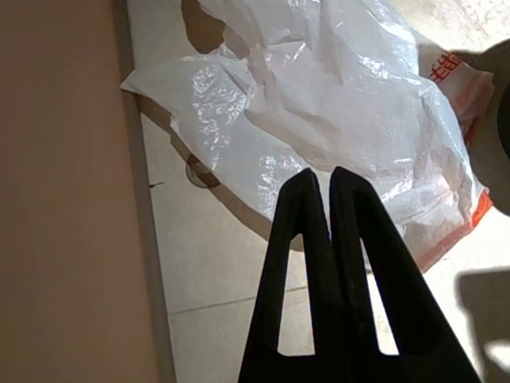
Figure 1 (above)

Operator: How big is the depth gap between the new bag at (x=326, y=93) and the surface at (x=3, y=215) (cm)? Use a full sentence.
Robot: The extra depth of the new bag at (x=326, y=93) over the surface at (x=3, y=215) is 22.9 cm.
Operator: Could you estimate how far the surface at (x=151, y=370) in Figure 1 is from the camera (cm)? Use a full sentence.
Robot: The camera sees the surface at (x=151, y=370) in Figure 1 at a depth of 59.4 cm.
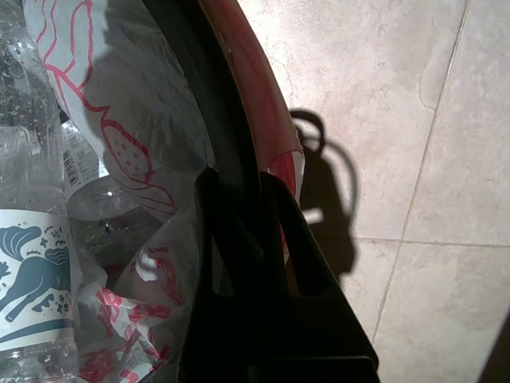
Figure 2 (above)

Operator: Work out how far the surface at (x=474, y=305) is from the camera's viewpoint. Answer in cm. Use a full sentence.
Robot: From the viewpoint of this photo, the surface at (x=474, y=305) is 50.8 cm away.
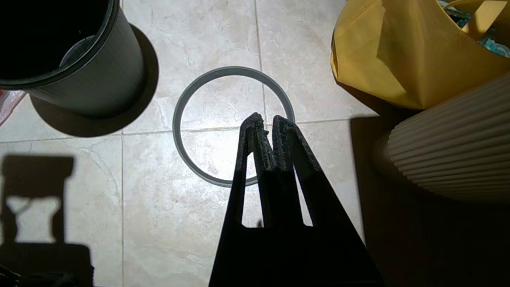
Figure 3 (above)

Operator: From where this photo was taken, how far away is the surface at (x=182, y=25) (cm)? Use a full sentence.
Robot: The distance between the camera and the surface at (x=182, y=25) comes out to 72.2 cm.
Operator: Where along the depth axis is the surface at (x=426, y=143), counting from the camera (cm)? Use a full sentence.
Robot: The camera is separated from the surface at (x=426, y=143) by 48.9 cm.
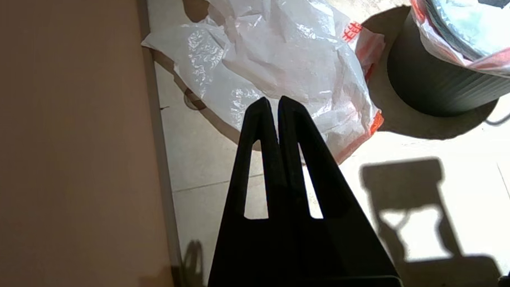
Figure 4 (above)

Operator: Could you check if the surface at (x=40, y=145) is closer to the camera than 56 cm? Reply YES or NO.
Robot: YES.
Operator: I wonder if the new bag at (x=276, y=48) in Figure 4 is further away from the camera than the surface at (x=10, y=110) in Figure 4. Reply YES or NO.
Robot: YES.
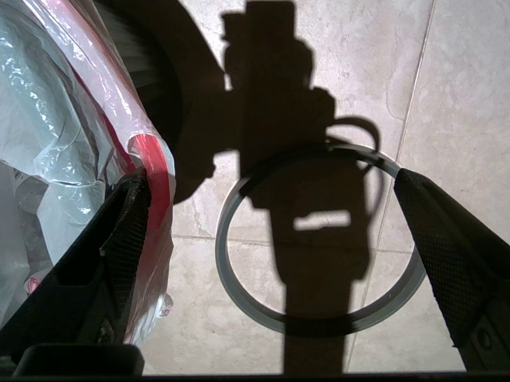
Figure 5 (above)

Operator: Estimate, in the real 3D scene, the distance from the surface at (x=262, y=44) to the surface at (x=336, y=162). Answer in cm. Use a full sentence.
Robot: A string stretched from the surface at (x=262, y=44) to the surface at (x=336, y=162) would measure 14.5 cm.
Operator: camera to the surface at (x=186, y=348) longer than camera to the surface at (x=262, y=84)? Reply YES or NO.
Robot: YES.
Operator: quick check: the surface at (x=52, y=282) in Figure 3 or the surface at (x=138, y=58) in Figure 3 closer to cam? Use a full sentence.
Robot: Measured from the camera, the closer of the surface at (x=52, y=282) in Figure 3 and the surface at (x=138, y=58) in Figure 3 is the surface at (x=52, y=282) in Figure 3.
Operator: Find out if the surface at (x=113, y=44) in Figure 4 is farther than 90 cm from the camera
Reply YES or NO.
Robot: NO.
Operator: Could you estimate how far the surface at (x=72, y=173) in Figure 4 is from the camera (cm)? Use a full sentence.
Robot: In camera coordinates, the surface at (x=72, y=173) in Figure 4 has a depth of 34.9 cm.
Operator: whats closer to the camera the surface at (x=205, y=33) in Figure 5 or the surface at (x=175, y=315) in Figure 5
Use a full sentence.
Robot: Of the surface at (x=205, y=33) in Figure 5 and the surface at (x=175, y=315) in Figure 5, the camera is closer to the surface at (x=205, y=33) in Figure 5.
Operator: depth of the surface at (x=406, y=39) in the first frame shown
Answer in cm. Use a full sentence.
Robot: The z-distance from the camera to the surface at (x=406, y=39) in the first frame shown is 68.9 cm.
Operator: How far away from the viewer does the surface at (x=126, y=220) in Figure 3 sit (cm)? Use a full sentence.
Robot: Seen from the camera, the surface at (x=126, y=220) in Figure 3 lies at a depth of 64.6 cm.
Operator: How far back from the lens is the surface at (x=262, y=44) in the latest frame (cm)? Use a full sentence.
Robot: The camera sees the surface at (x=262, y=44) in the latest frame at a depth of 32.9 cm.
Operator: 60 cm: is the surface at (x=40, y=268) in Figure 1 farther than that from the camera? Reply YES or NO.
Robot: NO.
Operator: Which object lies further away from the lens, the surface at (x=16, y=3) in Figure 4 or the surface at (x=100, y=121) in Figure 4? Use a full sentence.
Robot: Of the surface at (x=16, y=3) in Figure 4 and the surface at (x=100, y=121) in Figure 4, the more remote from the camera is the surface at (x=100, y=121) in Figure 4.
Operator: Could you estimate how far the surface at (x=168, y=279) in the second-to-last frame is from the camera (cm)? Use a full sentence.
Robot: The distance between the lens and the surface at (x=168, y=279) in the second-to-last frame is 58.9 cm.
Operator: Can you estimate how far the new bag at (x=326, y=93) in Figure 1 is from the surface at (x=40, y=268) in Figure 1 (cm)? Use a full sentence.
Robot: Measured in 3D, the distance from the surface at (x=40, y=268) in Figure 1 to the new bag at (x=326, y=93) in Figure 1 is 33.4 cm.
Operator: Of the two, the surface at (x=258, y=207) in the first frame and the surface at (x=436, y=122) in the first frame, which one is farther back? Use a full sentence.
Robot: Between the surface at (x=258, y=207) in the first frame and the surface at (x=436, y=122) in the first frame, the one lying at greater depth is the surface at (x=258, y=207) in the first frame.
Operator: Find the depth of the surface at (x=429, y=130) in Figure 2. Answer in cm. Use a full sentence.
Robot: The surface at (x=429, y=130) in Figure 2 has a depth from the camera of 40.9 cm.
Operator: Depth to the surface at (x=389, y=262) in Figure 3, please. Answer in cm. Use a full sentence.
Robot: Seen from the camera, the surface at (x=389, y=262) in Figure 3 lies at a depth of 65.8 cm.
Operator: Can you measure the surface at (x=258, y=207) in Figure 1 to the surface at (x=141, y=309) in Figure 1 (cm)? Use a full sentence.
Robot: From the surface at (x=258, y=207) in Figure 1 to the surface at (x=141, y=309) in Figure 1 it is 17.4 cm.
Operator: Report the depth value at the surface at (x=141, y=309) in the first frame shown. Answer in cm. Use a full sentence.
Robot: The surface at (x=141, y=309) in the first frame shown has a depth from the camera of 60.9 cm.
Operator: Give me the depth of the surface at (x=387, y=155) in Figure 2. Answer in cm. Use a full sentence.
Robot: Along the camera's viewing axis, the surface at (x=387, y=155) in Figure 2 is 41.4 cm out.
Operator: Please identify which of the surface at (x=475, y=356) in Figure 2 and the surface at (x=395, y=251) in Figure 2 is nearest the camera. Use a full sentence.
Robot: Between the surface at (x=475, y=356) in Figure 2 and the surface at (x=395, y=251) in Figure 2, the lens is nearest to the surface at (x=395, y=251) in Figure 2.
